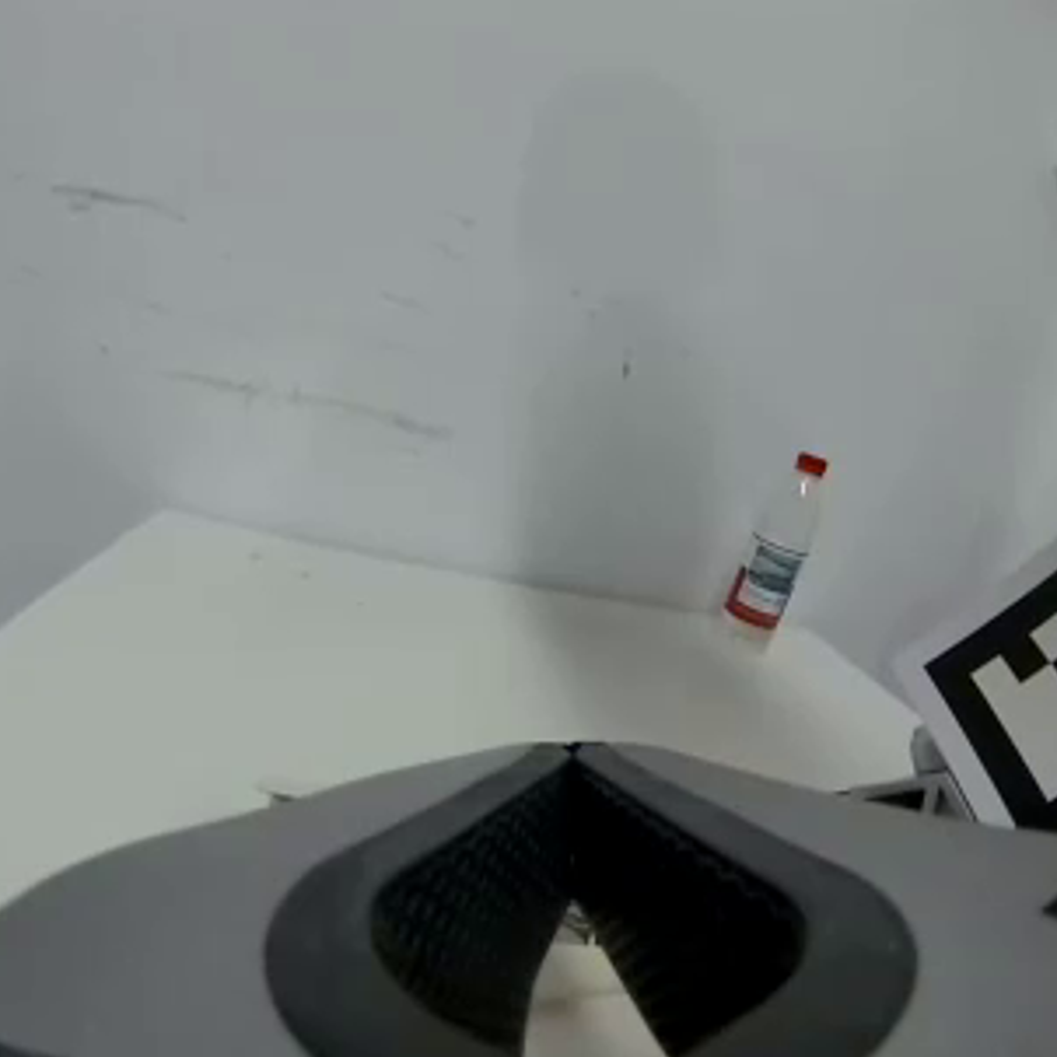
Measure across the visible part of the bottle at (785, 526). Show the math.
Actual size ≈ 20.0 cm
Opposite edges: (747, 627), (813, 457)
Size in pixels = √((813 − 747)² + (627 − 457)²) = 182 px
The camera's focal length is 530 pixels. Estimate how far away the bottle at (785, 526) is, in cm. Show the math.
Distance = focal length × actual size ÷ size in pixels = 530 × 20.0 ÷ 182 = 58.2 cm
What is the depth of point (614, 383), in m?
0.57
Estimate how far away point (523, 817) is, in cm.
8.4
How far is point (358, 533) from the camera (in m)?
0.54
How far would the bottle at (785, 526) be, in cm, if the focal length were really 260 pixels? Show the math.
Distance = focal length × actual size ÷ size in pixels = 260 × 20.0 ÷ 182 = 28.6 cm
